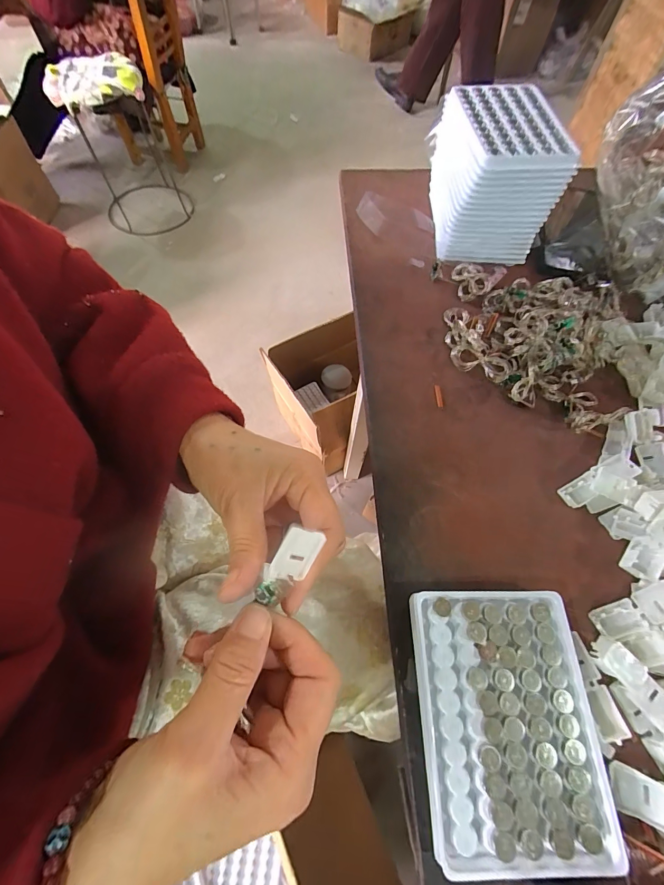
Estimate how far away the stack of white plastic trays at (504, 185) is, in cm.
36.6
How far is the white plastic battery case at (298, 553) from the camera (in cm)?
17.3
